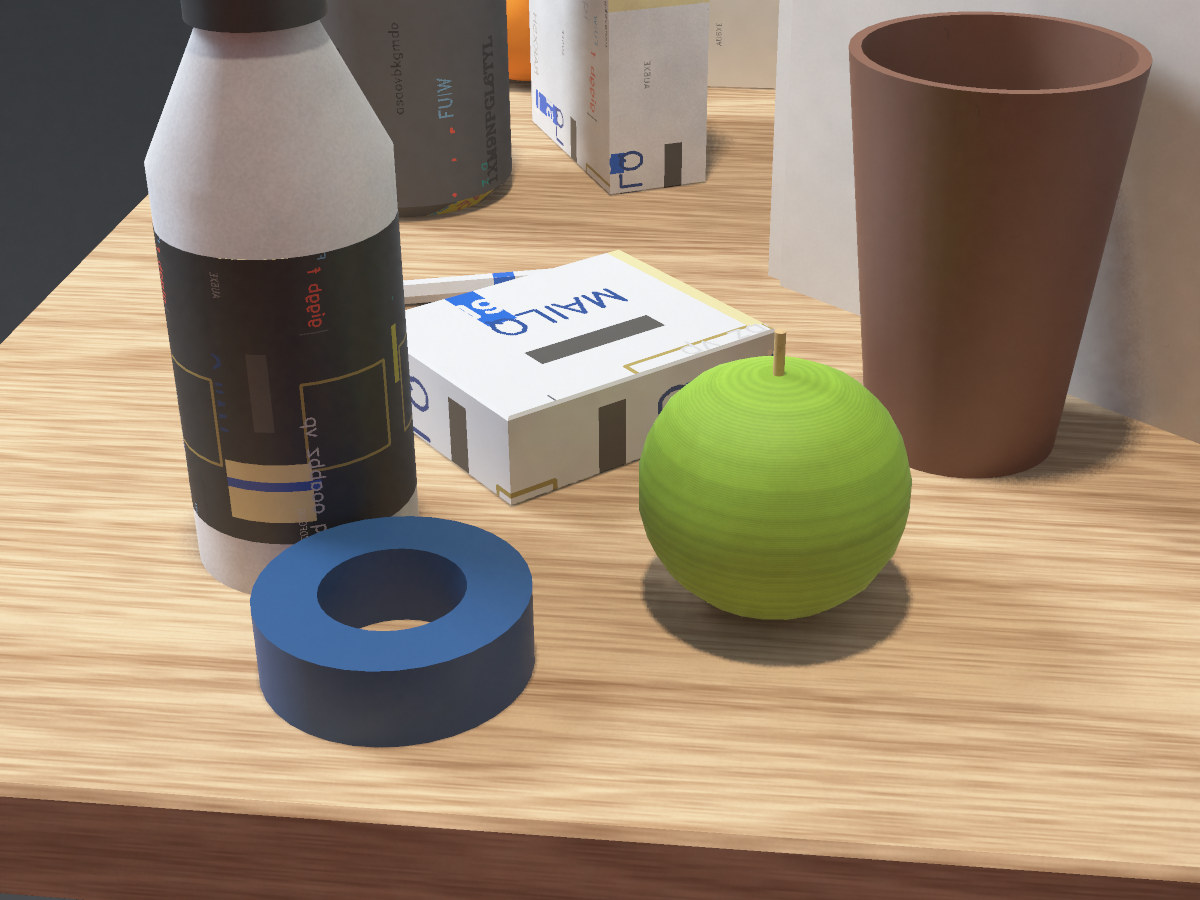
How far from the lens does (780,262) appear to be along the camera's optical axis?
22.00 inches

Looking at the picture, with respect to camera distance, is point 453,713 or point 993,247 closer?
point 453,713

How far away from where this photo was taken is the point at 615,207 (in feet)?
2.038

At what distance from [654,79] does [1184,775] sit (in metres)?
0.351

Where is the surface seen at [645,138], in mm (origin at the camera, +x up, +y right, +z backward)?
(113, 16, -626)

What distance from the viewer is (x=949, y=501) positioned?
436 mm

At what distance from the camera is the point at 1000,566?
0.409m

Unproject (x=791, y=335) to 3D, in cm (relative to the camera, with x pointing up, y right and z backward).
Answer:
(3.5, 5.8, -52.4)

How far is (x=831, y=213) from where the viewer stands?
53.1 cm

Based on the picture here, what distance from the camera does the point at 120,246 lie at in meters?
0.593

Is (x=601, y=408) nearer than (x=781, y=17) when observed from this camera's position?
Yes

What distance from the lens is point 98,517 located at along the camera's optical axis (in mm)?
433

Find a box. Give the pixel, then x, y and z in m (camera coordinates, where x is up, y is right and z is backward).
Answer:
(563,368), at (0.021, -0.009, -0.447)

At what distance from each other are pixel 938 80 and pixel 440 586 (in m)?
0.190

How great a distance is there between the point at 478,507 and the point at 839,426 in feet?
0.363

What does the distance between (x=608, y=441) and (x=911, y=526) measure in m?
0.080

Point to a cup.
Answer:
[984,221]

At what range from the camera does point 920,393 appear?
437 mm

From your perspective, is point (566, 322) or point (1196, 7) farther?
point (566, 322)
